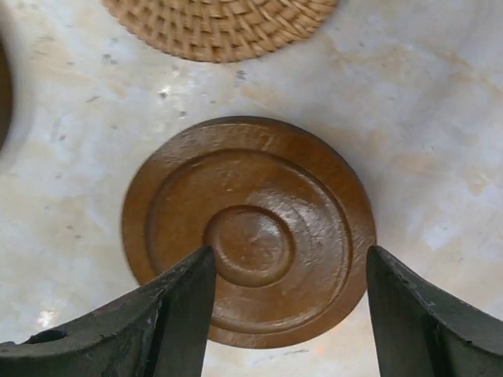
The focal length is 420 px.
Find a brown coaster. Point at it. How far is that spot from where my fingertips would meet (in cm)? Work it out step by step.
Where the fingertips would meet: pixel (290, 254), depth ~ 14.9 cm
Brown coaster: pixel (245, 188), depth ~ 17.0 cm
Forward = object depth - fingertip depth = 17.0 - 14.9 = 2.1 cm
Right of the fingertips ~ -1.9 cm
Down from the fingertips ~ -2.3 cm
Straight-line distance = sqrt(forward**2 + right**2 + down**2) = sqrt(2.1**2 + (-1.9)**2 + (-2.3)**2) = 3.6 cm
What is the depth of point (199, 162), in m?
0.167
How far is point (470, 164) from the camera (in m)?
0.169
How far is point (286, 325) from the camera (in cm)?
19.6
